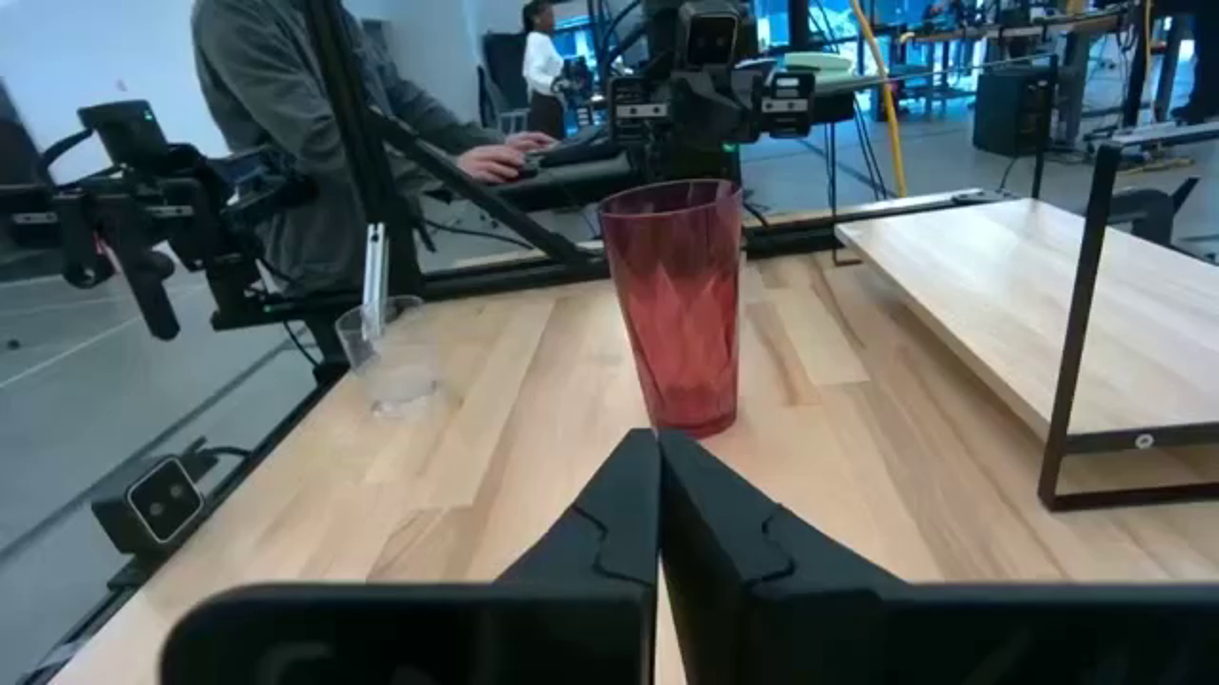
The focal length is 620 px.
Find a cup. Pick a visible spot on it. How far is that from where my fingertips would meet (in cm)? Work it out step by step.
Where the fingertips would meet: pixel (665, 451), depth ≈ 10.9 cm
Cup: pixel (671, 221), depth ≈ 34.6 cm
Ahead = object depth - fingertip depth = 34.6 - 10.9 = 23.7 cm
Right of the fingertips ≈ 2.6 cm
Down from the fingertips ≈ -8.7 cm
Distance = sqrt(ahead^2 + right^2 + down^2) = sqrt(23.7^2 + 2.6^2 + (-8.7)^2) = 25.4 cm
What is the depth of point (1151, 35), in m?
3.163
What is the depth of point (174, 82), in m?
3.865
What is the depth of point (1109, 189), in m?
0.239
